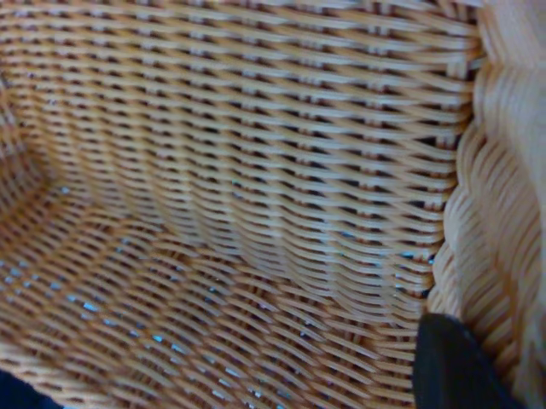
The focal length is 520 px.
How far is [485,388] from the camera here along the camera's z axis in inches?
3.64

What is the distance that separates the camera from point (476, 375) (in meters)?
0.096

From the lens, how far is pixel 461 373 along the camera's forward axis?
0.097 metres
